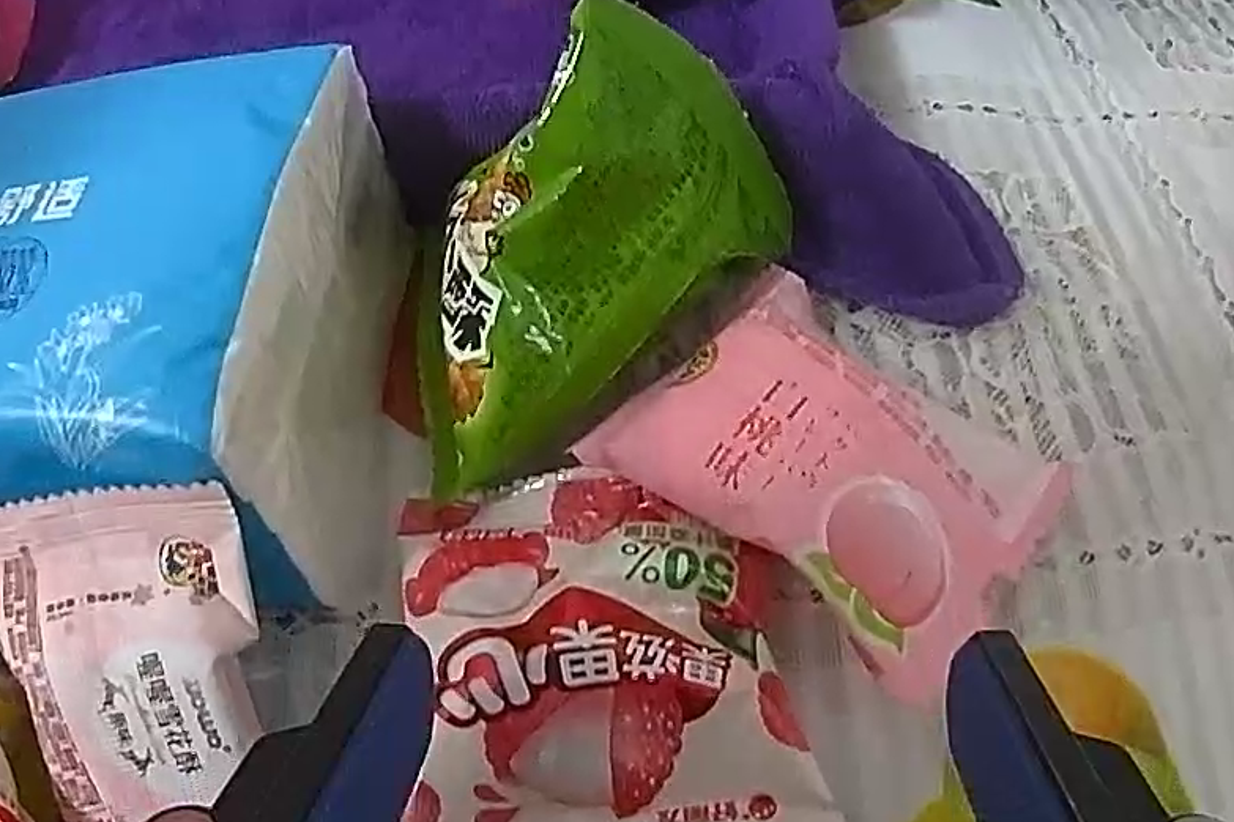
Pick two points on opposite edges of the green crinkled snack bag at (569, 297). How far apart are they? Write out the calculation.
Actual size ~ 8.7 cm
Edges: (442, 494), (717, 70)
Size in the image = sqrt((717 - 442)**2 + (494 - 70)**2) = 505 px
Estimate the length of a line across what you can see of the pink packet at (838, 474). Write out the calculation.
Actual size ~ 6.2 cm
Edges: (689, 362), (988, 588)
Size in the image = sqrt((988 - 689)**2 + (588 - 362)**2) = 375 px
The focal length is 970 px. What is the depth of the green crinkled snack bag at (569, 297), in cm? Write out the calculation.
Distance = focal length * actual size / size in the image = 970 * 8.7 / 505 = 16.7 cm
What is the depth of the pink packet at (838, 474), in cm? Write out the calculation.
Distance = focal length * actual size / size in the image = 970 * 6.2 / 375 = 16.0 cm
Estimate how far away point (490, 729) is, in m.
0.130
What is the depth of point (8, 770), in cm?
11.5
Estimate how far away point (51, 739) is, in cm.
11.8
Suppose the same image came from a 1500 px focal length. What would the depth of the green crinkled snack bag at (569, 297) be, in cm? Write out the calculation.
Distance = focal length * actual size / size in the image = 1500 * 8.7 / 505 = 25.8 cm
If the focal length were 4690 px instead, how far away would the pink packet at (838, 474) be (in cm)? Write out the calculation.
Distance = focal length * actual size / size in the image = 4690 * 6.2 / 375 = 77.5 cm
